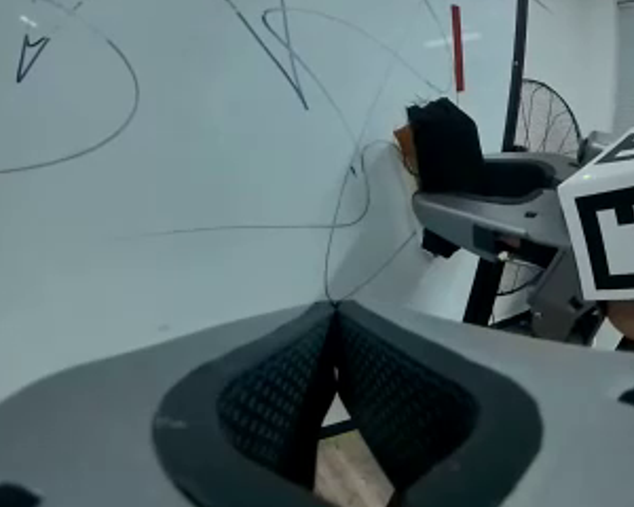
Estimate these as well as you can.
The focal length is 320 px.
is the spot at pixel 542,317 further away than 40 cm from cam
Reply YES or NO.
NO

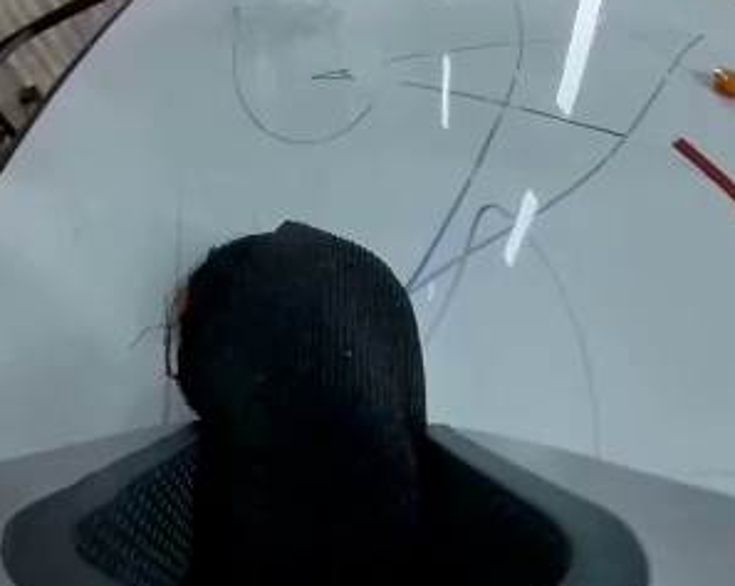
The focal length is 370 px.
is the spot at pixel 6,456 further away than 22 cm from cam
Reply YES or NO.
NO

